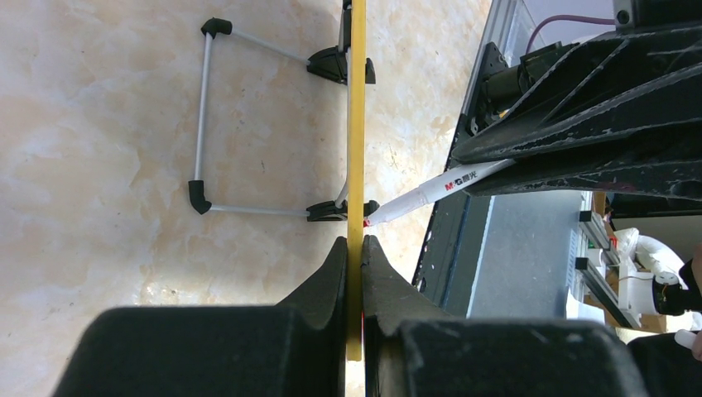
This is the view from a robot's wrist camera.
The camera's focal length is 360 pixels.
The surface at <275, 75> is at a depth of 33 centimeters.
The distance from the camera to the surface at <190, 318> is 3 centimeters.
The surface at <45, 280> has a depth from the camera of 21 centimeters.
